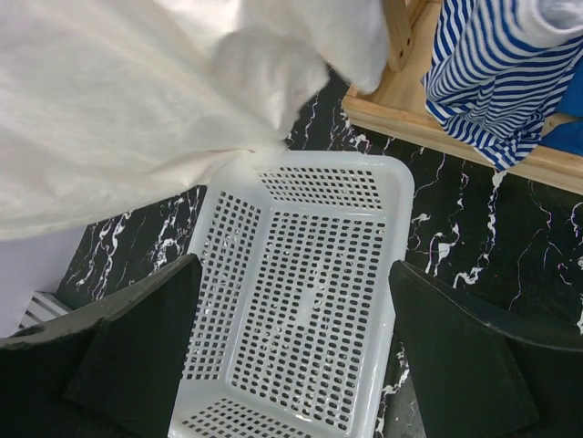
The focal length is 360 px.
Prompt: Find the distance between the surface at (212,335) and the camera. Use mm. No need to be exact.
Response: 478

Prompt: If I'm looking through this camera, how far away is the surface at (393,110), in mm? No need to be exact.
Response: 457

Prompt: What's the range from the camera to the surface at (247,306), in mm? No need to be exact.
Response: 513

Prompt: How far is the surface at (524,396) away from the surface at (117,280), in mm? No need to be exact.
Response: 702

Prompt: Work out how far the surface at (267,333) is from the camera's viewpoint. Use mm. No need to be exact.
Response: 492

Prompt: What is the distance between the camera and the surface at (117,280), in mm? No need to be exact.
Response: 655

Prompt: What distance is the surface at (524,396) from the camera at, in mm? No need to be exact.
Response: 63

